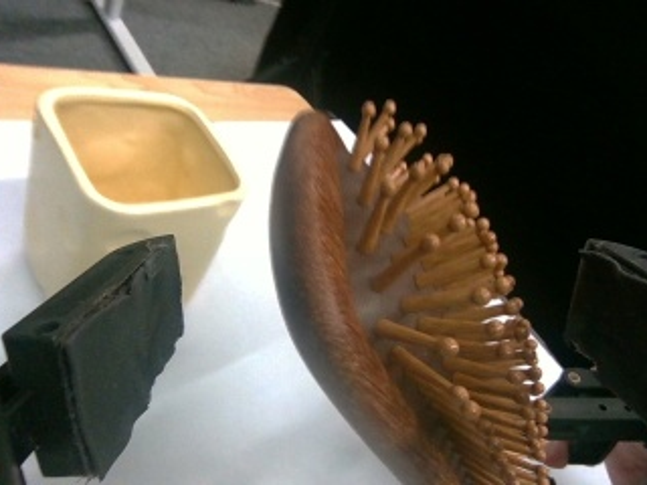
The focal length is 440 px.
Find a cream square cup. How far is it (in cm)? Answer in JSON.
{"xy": [134, 178], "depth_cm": 26.3}
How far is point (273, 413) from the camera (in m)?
0.273
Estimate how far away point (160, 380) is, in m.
0.250
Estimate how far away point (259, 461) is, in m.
0.250
